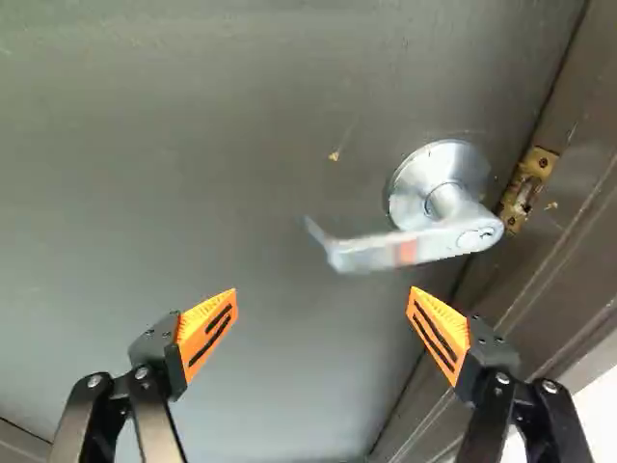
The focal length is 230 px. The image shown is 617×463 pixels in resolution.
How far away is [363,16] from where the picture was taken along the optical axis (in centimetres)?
11.6

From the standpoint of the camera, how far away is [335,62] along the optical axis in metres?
0.13

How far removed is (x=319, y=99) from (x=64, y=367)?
0.48 m

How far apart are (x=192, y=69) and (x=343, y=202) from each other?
122mm

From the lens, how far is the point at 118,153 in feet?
0.50

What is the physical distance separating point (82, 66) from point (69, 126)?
40 mm

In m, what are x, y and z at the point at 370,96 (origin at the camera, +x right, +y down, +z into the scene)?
(0.032, -0.086, 0.136)

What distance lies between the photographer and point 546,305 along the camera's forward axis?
173mm

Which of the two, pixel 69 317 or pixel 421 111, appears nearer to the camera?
pixel 421 111

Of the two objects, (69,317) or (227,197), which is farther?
(69,317)

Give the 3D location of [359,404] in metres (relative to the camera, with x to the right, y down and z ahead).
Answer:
(0.071, 0.275, 0.386)

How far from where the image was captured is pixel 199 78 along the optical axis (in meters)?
0.13

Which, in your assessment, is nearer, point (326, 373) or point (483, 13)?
point (483, 13)

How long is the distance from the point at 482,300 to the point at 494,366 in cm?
14.5

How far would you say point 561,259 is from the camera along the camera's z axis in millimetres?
158

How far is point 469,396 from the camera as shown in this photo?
113 mm

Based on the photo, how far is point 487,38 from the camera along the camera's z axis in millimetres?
120

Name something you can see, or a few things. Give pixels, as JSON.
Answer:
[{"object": "silver metal lever handle", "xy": [434, 243]}]
